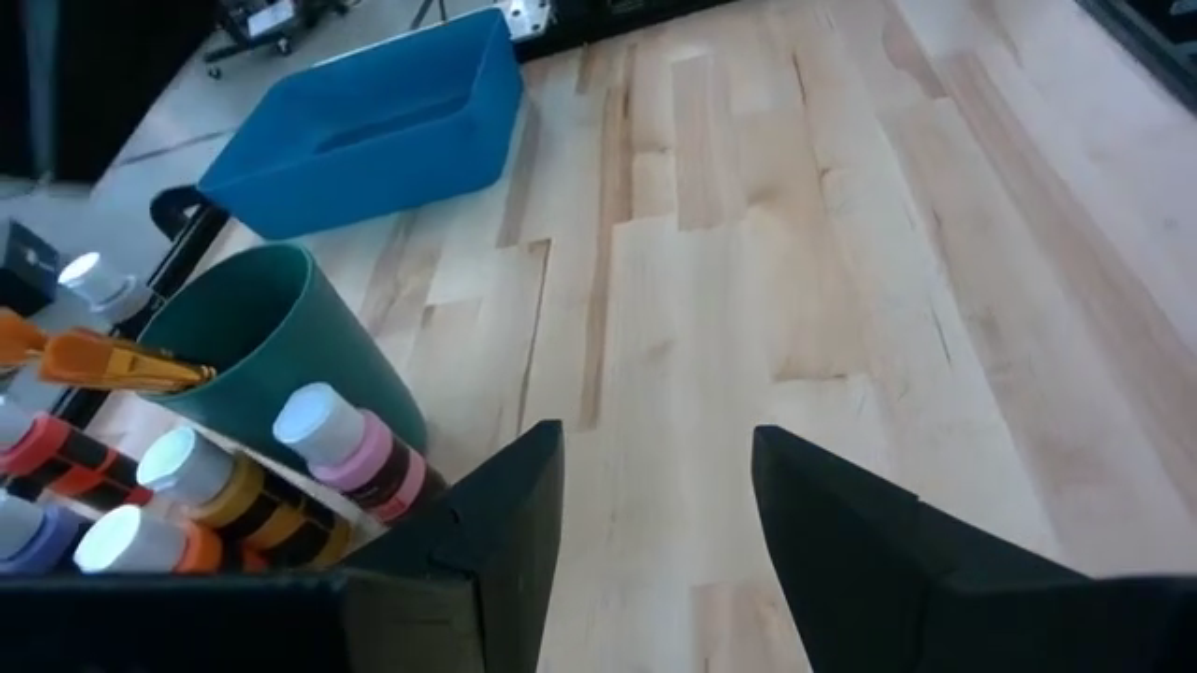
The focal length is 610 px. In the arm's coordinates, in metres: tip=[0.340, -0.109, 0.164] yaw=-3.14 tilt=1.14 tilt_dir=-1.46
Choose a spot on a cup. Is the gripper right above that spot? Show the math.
Cup: at (292, 352)
Going straight down, the gripper lands: below the picture
Gap right in the picture ≈ -0.150 m
Gap up in the picture ≈ 0.101 m
Picture right, in the arm's axes = (cos(yaw), sin(yaw)) = (cos(-3.14), sin(-3.14)) = (-1.000, -0.002)
Picture up, in the arm's axes = (-sin(yaw), cos(yaw)) = (0.002, -1.000)
Move = gap right × picture right + gap up × picture up = -0.150 × (-1.000, -0.002) + 0.101 × (0.002, -1.000) = (0.150, -0.101) m
Goal = tip + move = (0.340, -0.109) + (0.150, -0.101) = (0.490, -0.210) m
Length of the move = √(0.150² + (-0.101)²) = 0.181 m
Lined up (within 0.02 m)? 0.181 ≥ 0.02, so no
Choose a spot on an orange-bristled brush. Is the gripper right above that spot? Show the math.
Orange-bristled brush: at (23, 339)
Going straight down, the gripper lands: below the picture
Gap right in the picture ≈ -0.221 m
Gap up in the picture ≈ 0.084 m
Picture right, in the arm's axes = (cos(yaw), sin(yaw)) = (cos(-3.14), sin(-3.14)) = (-1.000, -0.002)
Picture up, in the arm's axes = (-sin(yaw), cos(yaw)) = (0.002, -1.000)
Move = gap right × picture right + gap up × picture up = -0.221 × (-1.000, -0.002) + 0.084 × (0.002, -1.000) = (0.221, -0.084) m
Goal = tip + move = (0.340, -0.109) + (0.221, -0.084) = (0.561, -0.193) m
Length of the move = √(0.221² + (-0.084)²) = 0.236 m
Lined up (within 0.02 m)? 0.236 ≥ 0.02, so no
